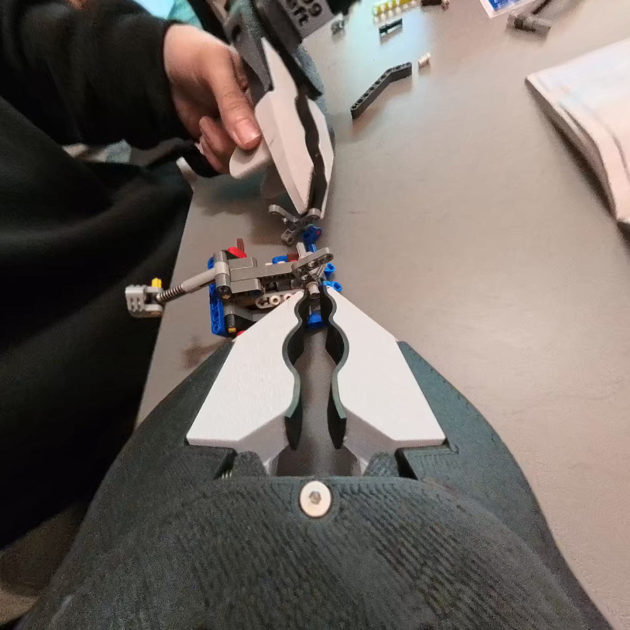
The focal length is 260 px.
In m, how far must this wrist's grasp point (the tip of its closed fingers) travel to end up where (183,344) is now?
0.126

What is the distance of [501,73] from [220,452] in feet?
1.004

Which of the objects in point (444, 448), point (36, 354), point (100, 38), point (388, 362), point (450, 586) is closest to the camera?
point (450, 586)

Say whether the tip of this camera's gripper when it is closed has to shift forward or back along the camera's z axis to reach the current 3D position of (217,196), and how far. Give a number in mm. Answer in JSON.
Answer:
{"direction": "forward", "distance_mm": 124}

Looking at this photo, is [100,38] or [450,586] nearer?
[450,586]

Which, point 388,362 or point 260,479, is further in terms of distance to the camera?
point 388,362

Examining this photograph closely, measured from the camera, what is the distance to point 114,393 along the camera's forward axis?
196 mm

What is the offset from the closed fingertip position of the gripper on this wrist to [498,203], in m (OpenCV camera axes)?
(0.112, -0.054, 0.009)

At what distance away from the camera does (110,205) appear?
24.6 centimetres

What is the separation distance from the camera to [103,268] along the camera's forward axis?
0.701 feet

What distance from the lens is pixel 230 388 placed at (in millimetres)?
77

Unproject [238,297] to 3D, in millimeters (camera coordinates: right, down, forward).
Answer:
(-42, -10, 146)

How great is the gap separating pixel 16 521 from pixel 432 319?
274mm

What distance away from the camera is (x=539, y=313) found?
0.132 metres

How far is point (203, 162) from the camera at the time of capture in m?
0.226

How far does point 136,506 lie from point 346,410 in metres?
0.048

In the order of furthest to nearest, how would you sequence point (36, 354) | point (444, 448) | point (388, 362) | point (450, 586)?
point (36, 354) → point (388, 362) → point (444, 448) → point (450, 586)

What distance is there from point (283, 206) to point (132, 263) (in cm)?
14.3

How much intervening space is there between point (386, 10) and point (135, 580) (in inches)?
18.66

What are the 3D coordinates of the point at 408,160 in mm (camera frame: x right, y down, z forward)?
(71, -118, 201)

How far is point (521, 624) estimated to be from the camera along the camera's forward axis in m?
0.037

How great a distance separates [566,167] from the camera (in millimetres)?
155

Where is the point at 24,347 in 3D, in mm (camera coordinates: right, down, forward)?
(-178, 20, 162)

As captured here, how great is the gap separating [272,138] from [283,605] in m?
0.180

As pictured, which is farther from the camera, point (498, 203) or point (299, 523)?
point (498, 203)

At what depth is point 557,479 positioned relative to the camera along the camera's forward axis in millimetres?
107

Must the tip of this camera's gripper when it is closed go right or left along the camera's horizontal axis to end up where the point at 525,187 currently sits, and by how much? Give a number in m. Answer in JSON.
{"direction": "right", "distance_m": 0.127}
